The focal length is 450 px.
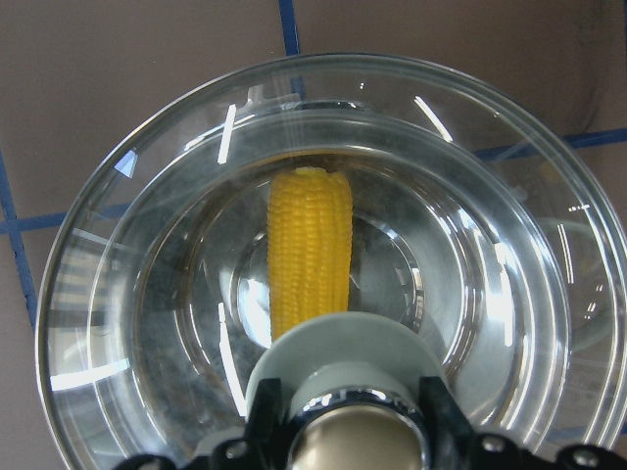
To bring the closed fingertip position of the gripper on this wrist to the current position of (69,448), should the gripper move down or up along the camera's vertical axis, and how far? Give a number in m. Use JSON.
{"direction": "down", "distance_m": 0.032}

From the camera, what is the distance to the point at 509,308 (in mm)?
247

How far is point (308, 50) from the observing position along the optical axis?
0.331 m

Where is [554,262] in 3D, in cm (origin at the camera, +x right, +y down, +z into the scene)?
(11.4, 1.5, 21.8)

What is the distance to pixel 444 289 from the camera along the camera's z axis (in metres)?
0.310

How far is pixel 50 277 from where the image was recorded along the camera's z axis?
18.6 cm

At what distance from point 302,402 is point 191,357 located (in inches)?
6.33

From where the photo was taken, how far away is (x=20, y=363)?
37.9cm

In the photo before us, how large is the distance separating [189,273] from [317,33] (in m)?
0.194

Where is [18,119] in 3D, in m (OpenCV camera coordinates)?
(-0.231, -0.086, 0.345)

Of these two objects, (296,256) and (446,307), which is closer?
(296,256)

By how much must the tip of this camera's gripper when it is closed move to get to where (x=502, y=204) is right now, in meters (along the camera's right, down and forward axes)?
(0.076, -0.073, 0.056)

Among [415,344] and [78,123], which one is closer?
[415,344]

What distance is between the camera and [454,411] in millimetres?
129

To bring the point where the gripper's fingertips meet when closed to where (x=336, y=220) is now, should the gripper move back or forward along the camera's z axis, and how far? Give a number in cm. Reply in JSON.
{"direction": "forward", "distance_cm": 10.0}

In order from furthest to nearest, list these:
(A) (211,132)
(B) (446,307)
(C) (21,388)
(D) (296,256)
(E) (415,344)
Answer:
(C) (21,388), (B) (446,307), (D) (296,256), (A) (211,132), (E) (415,344)

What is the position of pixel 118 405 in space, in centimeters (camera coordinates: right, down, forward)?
(-9.9, 8.6, 22.3)

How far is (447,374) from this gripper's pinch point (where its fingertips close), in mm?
172

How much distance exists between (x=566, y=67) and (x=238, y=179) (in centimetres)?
25.7

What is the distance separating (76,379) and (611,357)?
23.8cm

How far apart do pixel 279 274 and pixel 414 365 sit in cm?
13.1

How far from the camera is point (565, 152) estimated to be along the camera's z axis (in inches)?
7.02

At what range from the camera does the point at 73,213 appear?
0.181 metres

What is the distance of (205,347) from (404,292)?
14.0cm

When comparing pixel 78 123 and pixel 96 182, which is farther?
pixel 78 123

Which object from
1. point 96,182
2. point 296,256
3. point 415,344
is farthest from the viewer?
point 296,256

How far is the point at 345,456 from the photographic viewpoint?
12.4cm
